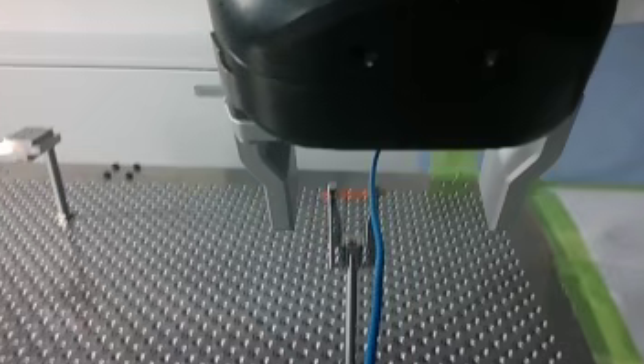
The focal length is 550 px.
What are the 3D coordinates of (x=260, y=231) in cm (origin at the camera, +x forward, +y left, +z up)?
(63.7, 7.0, -5.7)

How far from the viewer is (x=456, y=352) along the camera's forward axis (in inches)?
17.95

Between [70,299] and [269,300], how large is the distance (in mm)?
184

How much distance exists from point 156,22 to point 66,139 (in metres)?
0.365

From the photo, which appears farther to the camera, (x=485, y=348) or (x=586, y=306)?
(x=586, y=306)

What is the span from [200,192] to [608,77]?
761mm

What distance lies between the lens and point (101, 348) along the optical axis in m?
0.464

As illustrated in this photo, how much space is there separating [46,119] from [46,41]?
21.6 centimetres

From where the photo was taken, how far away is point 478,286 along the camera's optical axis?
53.7cm

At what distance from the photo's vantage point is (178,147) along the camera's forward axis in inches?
50.37

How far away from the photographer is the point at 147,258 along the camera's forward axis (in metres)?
0.588

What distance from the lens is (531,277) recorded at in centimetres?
55.2

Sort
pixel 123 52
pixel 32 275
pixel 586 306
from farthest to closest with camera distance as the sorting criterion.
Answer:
pixel 123 52, pixel 32 275, pixel 586 306

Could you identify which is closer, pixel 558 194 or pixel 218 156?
pixel 558 194

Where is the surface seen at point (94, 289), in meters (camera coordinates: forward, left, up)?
(0.539, 0.216, -0.103)

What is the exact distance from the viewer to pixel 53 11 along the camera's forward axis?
1.433 meters

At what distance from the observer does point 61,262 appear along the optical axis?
58.2 centimetres
